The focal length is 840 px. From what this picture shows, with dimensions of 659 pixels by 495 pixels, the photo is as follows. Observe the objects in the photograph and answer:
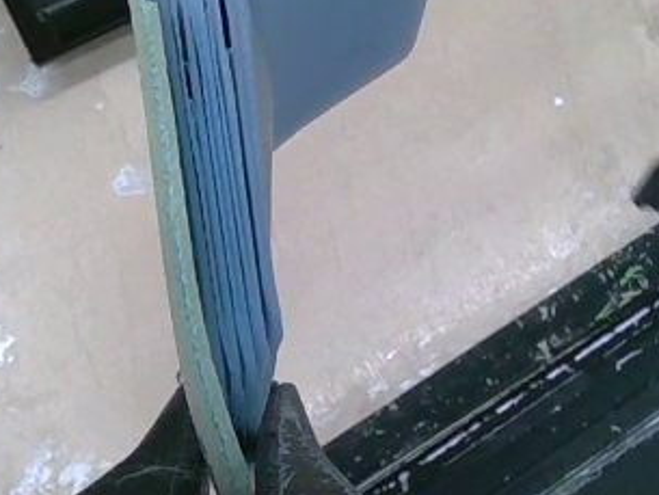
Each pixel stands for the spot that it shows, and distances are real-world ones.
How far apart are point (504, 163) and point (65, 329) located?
0.862 ft

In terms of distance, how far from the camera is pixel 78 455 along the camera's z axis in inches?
17.00

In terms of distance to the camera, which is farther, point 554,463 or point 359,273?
point 554,463

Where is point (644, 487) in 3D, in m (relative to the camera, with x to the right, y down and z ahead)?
(0.192, 0.147, 0.519)

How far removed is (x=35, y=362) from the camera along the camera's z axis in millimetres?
425

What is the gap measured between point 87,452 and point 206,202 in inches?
14.46

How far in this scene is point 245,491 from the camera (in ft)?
0.35

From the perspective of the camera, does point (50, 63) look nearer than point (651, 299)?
Yes

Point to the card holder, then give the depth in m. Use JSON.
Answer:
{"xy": [236, 148], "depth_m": 0.105}

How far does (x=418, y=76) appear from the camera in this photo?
47.8cm

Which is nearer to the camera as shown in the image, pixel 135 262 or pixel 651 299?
pixel 135 262

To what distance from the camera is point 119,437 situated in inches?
17.24

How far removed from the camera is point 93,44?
16.89 inches

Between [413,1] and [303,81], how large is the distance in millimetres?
33

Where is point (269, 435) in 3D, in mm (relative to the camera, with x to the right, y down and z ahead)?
(-8, 25, 113)

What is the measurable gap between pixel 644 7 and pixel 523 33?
0.274 feet

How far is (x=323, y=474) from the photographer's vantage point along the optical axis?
0.327ft

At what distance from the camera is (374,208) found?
473 millimetres
